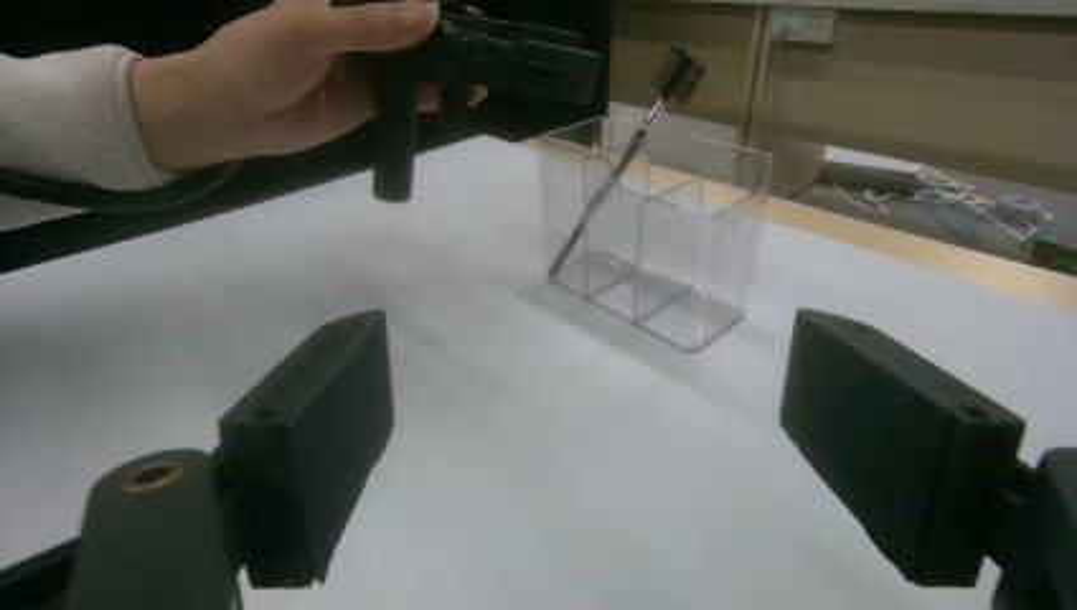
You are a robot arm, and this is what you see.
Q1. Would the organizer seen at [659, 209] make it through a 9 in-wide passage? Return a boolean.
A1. true

